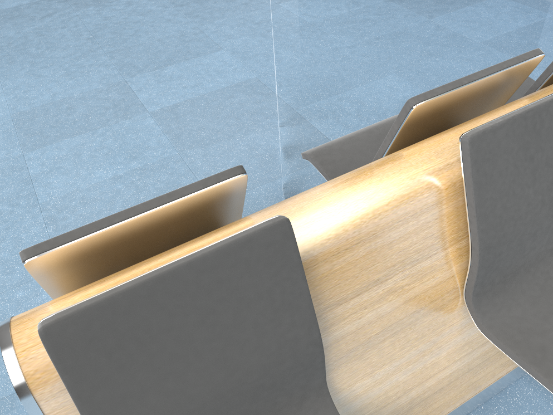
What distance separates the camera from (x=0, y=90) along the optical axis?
3307mm

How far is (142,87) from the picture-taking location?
10.6 ft

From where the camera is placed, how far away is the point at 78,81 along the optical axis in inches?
131

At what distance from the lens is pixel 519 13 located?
3694mm

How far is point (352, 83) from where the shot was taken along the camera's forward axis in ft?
10.2

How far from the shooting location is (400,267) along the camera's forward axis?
48.8 inches

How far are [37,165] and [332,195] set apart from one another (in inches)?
81.4

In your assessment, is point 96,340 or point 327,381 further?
point 327,381

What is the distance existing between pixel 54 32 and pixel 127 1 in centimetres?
74

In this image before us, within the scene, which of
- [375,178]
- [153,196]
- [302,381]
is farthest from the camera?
[153,196]

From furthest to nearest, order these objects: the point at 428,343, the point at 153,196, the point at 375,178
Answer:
the point at 153,196, the point at 428,343, the point at 375,178

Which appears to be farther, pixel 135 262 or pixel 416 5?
pixel 416 5

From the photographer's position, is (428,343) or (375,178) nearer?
(375,178)

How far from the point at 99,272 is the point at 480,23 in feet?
11.4

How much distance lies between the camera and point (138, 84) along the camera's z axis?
325 cm

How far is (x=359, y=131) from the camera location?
202 centimetres

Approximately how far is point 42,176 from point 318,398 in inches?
80.0

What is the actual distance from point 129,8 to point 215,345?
4.01m

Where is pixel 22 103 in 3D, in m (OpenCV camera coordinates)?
(-1.63, -0.66, 3.16)

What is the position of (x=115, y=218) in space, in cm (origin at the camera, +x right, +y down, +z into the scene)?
(-33, 2, 101)

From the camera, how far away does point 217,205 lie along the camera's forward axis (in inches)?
45.5

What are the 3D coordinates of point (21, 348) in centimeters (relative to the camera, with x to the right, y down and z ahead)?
(-47, 26, 92)

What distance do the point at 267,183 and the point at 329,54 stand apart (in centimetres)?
141
